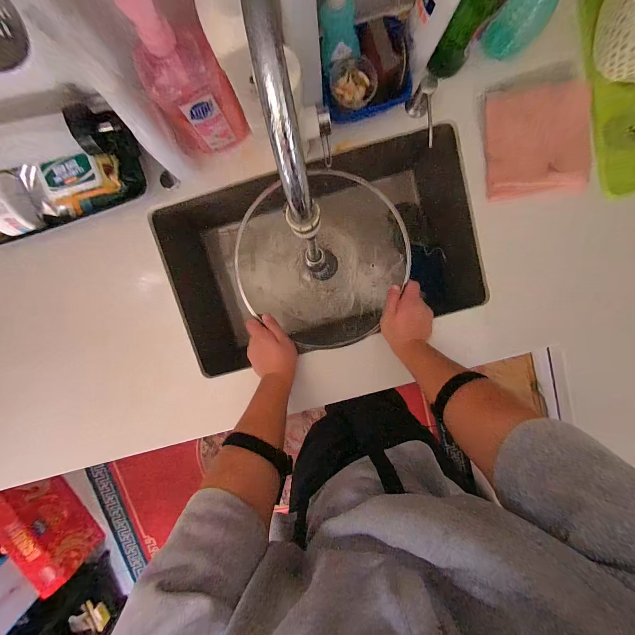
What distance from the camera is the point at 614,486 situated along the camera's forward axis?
238 mm

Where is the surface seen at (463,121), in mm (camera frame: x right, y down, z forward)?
(268, -358, 522)

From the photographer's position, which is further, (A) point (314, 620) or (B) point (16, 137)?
(B) point (16, 137)

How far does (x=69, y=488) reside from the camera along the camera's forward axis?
4.488 ft

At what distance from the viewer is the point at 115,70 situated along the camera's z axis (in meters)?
0.34

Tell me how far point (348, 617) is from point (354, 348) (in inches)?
23.22

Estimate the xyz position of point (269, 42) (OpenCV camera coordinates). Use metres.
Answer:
(-0.030, -0.171, 0.178)

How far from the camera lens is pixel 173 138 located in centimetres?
44.3

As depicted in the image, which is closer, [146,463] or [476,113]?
[476,113]

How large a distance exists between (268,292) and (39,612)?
1.86 metres

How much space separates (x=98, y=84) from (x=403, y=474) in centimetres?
72.1

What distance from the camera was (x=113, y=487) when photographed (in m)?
1.48

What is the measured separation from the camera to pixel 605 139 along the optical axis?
1.725 feet

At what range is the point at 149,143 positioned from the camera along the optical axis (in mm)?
421

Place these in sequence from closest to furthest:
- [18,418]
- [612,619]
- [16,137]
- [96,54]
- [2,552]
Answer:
[612,619], [96,54], [16,137], [18,418], [2,552]

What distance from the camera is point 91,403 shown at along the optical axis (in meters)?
1.16

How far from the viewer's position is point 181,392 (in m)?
1.48

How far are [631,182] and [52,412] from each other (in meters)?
1.74

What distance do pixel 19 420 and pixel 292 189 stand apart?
4.158ft

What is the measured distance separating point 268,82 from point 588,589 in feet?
1.24

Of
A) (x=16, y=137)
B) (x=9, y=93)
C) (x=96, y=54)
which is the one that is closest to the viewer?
(x=96, y=54)

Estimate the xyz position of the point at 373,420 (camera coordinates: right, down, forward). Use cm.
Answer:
(11.5, 21.1, 58.5)

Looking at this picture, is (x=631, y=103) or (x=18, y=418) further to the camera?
(x=18, y=418)
